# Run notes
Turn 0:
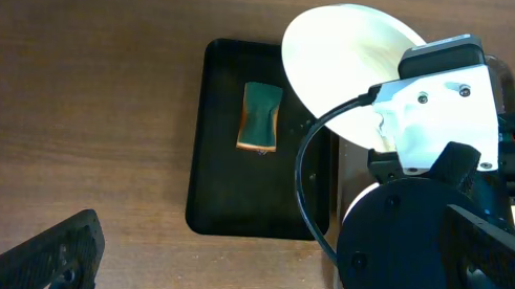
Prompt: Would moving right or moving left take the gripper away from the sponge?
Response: Right

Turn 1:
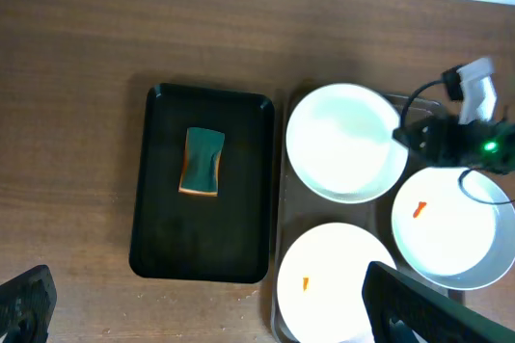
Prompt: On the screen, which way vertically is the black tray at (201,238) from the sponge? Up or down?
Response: Down

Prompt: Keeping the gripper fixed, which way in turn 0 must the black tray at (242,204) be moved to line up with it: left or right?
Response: Right

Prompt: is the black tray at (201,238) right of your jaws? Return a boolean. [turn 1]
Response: False

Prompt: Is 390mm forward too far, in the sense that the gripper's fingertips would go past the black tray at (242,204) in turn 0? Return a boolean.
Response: True

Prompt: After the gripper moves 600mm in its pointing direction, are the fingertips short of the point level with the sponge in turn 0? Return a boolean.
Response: False

